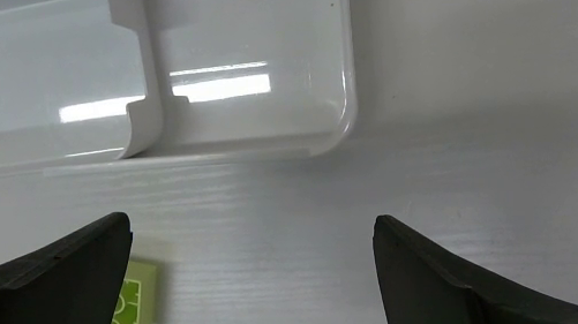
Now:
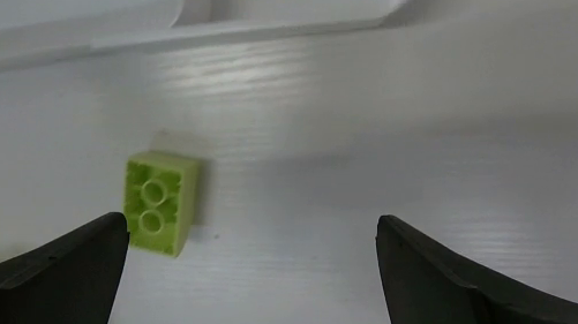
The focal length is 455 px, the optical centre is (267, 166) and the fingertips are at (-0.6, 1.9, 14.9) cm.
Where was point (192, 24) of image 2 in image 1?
[144, 147]
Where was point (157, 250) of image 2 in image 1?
out of view
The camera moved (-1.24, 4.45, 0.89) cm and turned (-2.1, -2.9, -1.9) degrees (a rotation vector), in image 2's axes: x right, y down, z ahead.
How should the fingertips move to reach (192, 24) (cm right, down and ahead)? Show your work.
Same point in image 1: (144, 147)
Lens distortion: small
Without the rotation = (144, 147) rotated by (2.1, 2.9, 1.9) degrees = (169, 127)
Parallax in y = 127 − 24 = 103 px
Pixels from centre = 127 − 166 = -39 px
Depth = (focal length × move down − pixels from centre × move ahead) / parallax = (455 × 4.45 − (-39) × 0.89) / 103 = (2024.75 − (-34.71)) / 103 = 2059.46 / 103 = 20.0 cm
Right of the camera = (x − centre x) × depth / focal length = (192 − 267) × 20.0 / 455 = -3.3 cm
Down from the camera = (y − centre y) × depth / focal length = (24 − 166) × 20.0 / 455 = -6.2 cm
From the fingertips = (right, down, depth) − fingertips = (-3.3, -6.2, 20.0) − (-0.6, 1.9, 14.9) = (-2.7, -8.1, 5.1) cm
Is that point where the fingertips would close? no
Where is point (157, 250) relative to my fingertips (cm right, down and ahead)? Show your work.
Same point in image 1: out of view, so can't triangulate
Estimated depth ≈ 23.0 cm
Right of the camera = (x − centre x) × depth / focal length = (157 − 267) × 23.0 / 455 = -5.6 cm
Down from the camera = (y − centre y) × depth / focal length = (250 − 166) × 23.0 / 455 = 4.2 cm
From the fingertips = (right, down, depth) − fingertips = (-5.6, 4.2, 23.0) − (-0.6, 1.9, 14.9) = (-5.0, 2.3, 8.1) cm
Is that point where the fingertips would close? no
